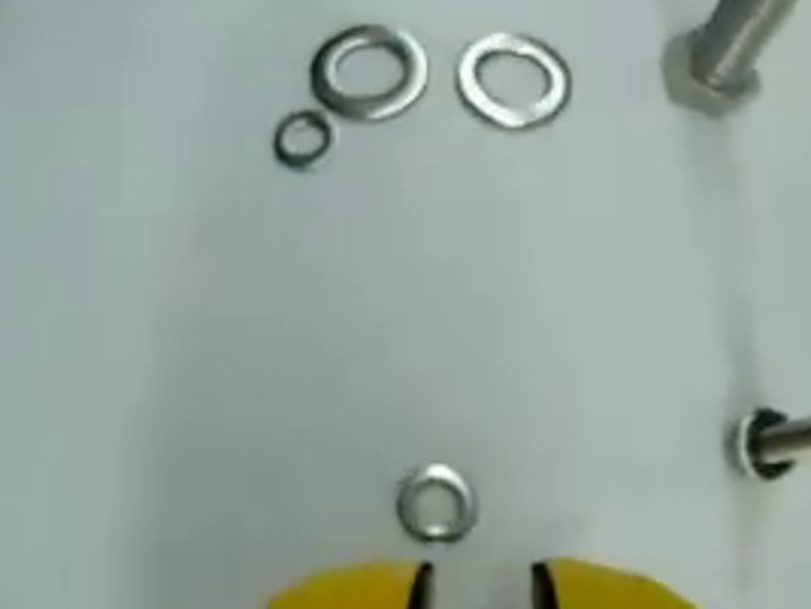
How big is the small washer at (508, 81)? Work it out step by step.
Physical span ~ 3.5 cm
Endpoints: (458, 81), (570, 81)
Span in the image = 570 - 458 = 112 px
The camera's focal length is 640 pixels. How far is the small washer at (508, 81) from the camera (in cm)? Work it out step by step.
Distance = focal length * physical span / span in the image = 640 * 3.5 / 112 = 20.0 cm
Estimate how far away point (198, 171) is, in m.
0.17
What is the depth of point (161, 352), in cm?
15.5
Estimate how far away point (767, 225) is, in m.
0.18
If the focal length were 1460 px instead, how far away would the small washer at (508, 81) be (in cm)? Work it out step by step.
Distance = focal length * physical span / span in the image = 1460 * 3.5 / 112 = 45.6 cm
